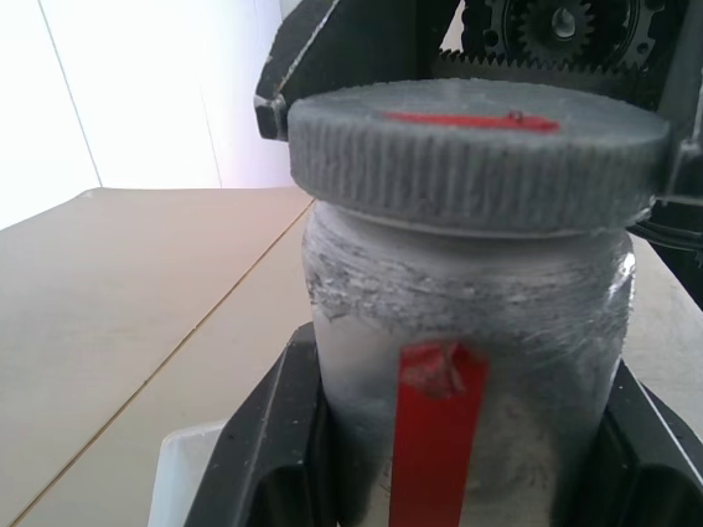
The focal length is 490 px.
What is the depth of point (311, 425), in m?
0.06
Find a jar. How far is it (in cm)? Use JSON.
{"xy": [465, 360], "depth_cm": 5.5}
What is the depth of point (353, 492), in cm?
7.1
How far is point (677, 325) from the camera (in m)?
0.36
